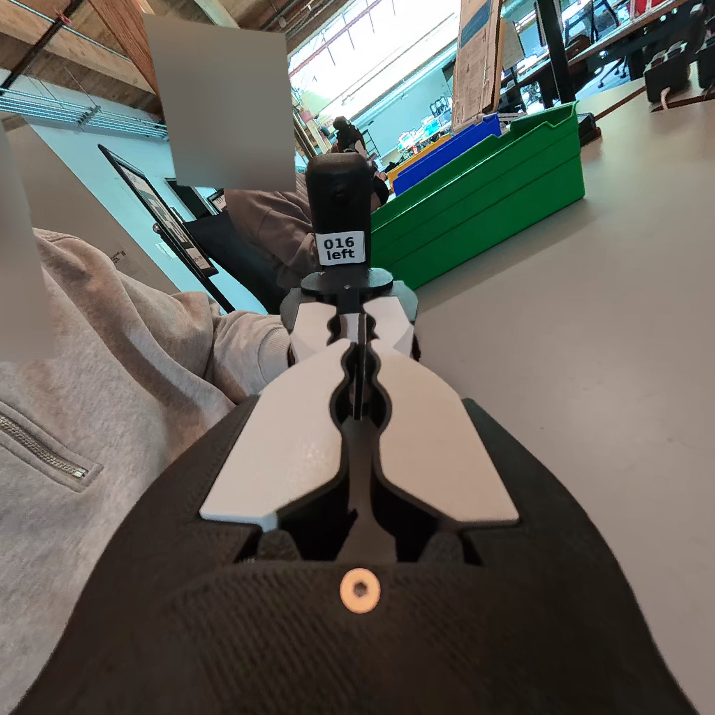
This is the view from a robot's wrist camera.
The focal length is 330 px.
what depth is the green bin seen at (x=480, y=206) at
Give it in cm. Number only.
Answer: 41.2
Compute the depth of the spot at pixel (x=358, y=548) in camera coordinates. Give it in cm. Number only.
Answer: 19.7
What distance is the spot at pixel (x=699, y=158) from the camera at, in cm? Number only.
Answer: 32.9
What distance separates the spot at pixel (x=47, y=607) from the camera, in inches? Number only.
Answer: 7.1
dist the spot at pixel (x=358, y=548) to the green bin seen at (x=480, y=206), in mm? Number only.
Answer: 401
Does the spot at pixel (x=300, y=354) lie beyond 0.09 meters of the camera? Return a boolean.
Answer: True
